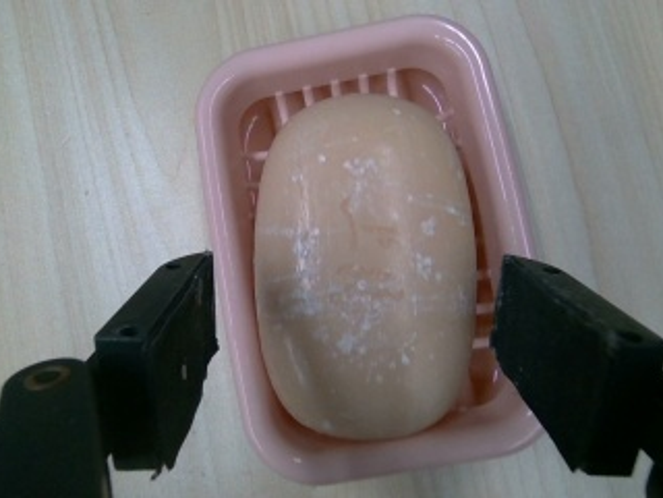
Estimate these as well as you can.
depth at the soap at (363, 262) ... 11.1 cm
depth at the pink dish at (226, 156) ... 12.8 cm
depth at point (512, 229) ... 12.3 cm
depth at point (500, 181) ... 12.4 cm
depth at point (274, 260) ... 11.5 cm
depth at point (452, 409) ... 12.8 cm
